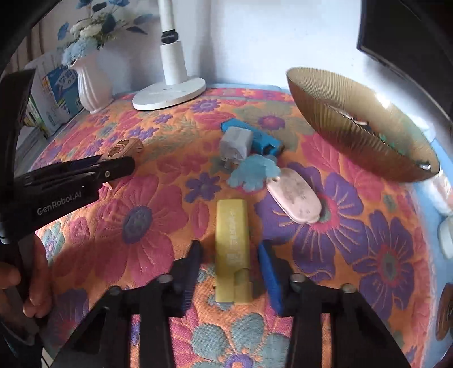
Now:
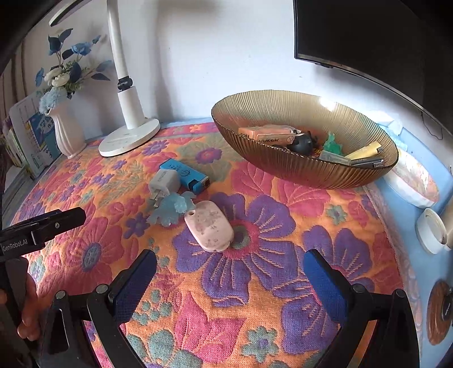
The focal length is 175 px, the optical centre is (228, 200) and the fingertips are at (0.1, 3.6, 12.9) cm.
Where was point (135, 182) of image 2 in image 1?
[190, 138]
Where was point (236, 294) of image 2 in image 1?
[325, 268]
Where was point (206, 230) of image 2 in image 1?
[296, 199]
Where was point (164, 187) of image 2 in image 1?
[242, 147]
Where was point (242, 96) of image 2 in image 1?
[307, 72]
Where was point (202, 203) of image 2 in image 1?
[284, 171]
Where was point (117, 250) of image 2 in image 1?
[177, 216]
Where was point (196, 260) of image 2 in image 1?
[284, 231]
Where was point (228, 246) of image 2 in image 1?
[318, 219]
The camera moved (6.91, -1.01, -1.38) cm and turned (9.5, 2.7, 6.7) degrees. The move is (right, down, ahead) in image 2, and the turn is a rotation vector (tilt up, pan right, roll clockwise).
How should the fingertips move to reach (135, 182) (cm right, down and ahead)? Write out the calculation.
In image 1: (190, 138)
Lens distortion: too large to triangulate
Depth by eye ≈ 22.4 cm
Right of the camera ≈ -13.3 cm
Down from the camera ≈ -2.6 cm
Offset = (right, down, depth) - fingertips = (-13.3, -2.6, 22.4) - (0.1, 3.6, 12.9) = (-13.4, -6.2, 9.5) cm
Between the fingers? no
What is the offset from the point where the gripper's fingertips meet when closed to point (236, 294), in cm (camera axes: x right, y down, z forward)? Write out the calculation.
In image 1: (325, 268)
Lens distortion: too large to triangulate
Depth by eye ≈ 11.9 cm
Right of the camera ≈ 0.6 cm
Down from the camera ≈ 7.1 cm
Offset = (right, down, depth) - fingertips = (0.6, 7.1, 11.9) - (0.1, 3.6, 12.9) = (0.5, 3.5, -1.0) cm
Between the fingers? no
